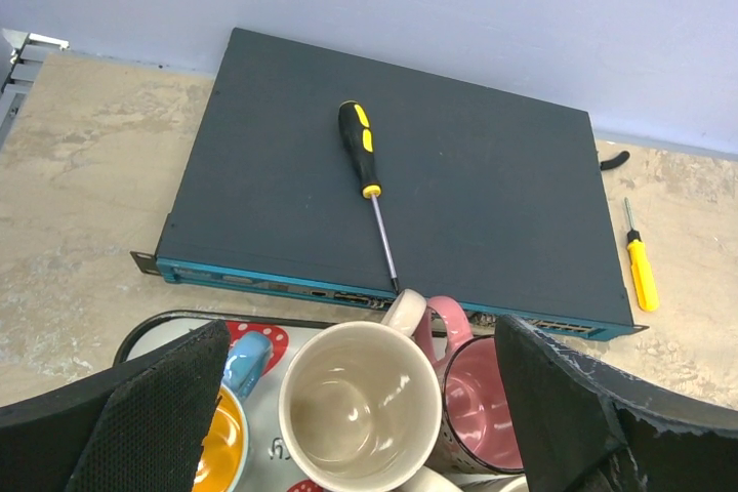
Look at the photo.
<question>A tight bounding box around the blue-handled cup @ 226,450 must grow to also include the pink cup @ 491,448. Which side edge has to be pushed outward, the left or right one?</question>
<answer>right</answer>
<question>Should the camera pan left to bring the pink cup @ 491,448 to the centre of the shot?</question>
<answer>no</answer>
